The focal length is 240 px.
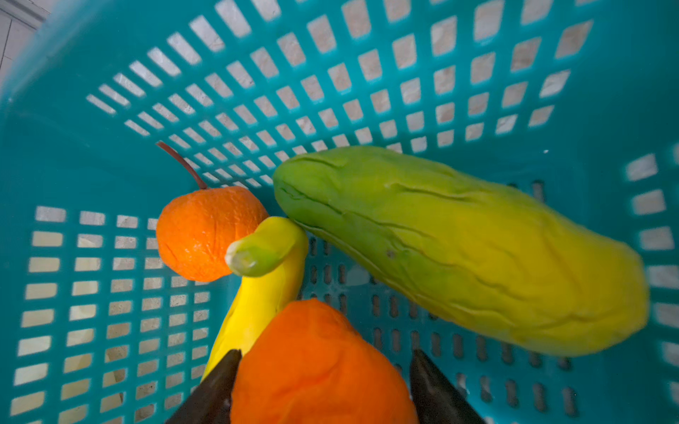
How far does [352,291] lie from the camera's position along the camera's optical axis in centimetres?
13.2

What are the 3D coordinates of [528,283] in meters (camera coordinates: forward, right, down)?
(0.061, 0.052, 0.014)

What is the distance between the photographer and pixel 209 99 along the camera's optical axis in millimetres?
101

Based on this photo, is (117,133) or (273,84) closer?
(273,84)

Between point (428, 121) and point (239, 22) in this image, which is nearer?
point (239, 22)

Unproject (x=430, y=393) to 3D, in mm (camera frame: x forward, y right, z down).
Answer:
(68, 29, 45)

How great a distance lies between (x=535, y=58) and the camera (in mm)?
71

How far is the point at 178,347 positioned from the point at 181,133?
119 millimetres

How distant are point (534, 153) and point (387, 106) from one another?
6.6 centimetres

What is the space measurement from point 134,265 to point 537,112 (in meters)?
0.202

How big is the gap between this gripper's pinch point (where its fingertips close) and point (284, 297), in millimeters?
29

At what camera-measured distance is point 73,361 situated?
4.43 inches

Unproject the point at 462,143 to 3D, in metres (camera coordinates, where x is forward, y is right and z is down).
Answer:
(0.105, 0.059, -0.034)

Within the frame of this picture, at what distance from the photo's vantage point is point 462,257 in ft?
0.220

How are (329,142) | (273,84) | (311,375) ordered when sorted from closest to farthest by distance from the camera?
1. (311,375)
2. (273,84)
3. (329,142)

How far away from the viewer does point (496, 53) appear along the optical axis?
0.071 metres

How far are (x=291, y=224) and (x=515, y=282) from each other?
7.8cm

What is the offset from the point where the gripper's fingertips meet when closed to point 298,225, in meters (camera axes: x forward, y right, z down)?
(0.012, -0.012, -0.050)

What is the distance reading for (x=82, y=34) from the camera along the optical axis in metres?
0.074

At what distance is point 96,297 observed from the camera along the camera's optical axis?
121 mm

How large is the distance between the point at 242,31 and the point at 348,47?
0.033m

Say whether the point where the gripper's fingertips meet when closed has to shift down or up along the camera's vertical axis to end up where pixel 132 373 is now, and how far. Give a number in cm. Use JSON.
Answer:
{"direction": "down", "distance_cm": 2.5}

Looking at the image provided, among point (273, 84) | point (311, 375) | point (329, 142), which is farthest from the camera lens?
point (329, 142)

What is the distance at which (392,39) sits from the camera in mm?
70

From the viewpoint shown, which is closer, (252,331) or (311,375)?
(311,375)

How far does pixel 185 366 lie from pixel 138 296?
51mm

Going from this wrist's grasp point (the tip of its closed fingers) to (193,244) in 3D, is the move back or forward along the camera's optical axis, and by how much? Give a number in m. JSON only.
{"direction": "forward", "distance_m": 0.023}
